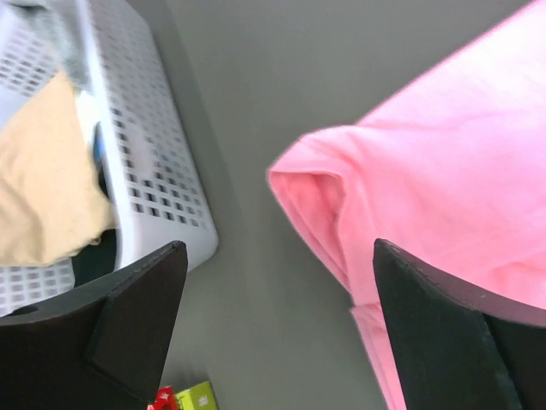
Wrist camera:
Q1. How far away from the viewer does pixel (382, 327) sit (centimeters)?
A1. 19.8

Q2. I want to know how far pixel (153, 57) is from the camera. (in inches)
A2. 13.0

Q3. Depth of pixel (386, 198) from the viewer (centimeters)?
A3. 19.9

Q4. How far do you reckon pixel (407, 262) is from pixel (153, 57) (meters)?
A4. 0.318

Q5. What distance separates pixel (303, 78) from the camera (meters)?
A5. 0.249

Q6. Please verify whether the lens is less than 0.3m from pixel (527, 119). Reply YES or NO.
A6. YES.

